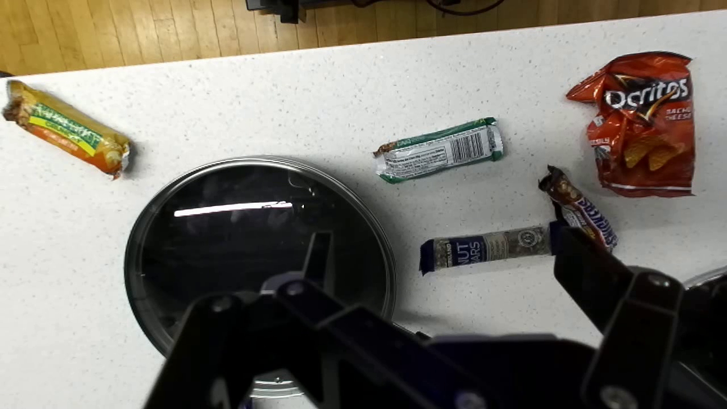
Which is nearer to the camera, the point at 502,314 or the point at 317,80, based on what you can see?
the point at 317,80

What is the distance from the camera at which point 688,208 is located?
1.544 ft

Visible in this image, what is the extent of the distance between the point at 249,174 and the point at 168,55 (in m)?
0.99

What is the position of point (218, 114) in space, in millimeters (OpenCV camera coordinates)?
(-156, -89, 435)

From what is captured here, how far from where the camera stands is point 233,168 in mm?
398

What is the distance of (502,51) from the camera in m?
0.42

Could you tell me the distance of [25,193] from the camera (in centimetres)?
46.1

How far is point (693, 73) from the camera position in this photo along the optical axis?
1.388 feet

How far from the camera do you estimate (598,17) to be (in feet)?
3.96

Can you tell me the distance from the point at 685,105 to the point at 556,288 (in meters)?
0.24

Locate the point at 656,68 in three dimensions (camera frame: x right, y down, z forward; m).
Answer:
(0.284, -0.129, 0.407)

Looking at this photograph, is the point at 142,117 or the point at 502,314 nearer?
the point at 142,117

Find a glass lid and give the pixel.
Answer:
(241, 247)

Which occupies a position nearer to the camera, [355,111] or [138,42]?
[355,111]

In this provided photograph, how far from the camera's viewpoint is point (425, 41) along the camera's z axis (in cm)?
41.3

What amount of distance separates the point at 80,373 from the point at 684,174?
0.74m

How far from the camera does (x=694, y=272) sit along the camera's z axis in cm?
49.7

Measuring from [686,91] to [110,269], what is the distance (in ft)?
2.13
